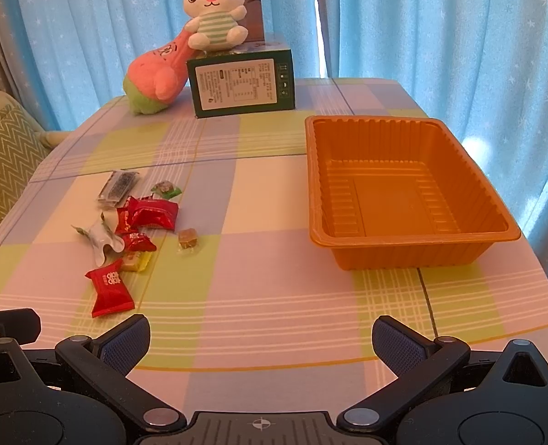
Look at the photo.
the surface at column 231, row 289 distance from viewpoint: 33.9cm
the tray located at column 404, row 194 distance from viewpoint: 44.0cm
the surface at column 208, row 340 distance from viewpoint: 29.5cm
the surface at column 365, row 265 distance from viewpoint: 33.6cm
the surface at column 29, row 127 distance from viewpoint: 107.7cm
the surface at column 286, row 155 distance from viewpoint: 53.0cm
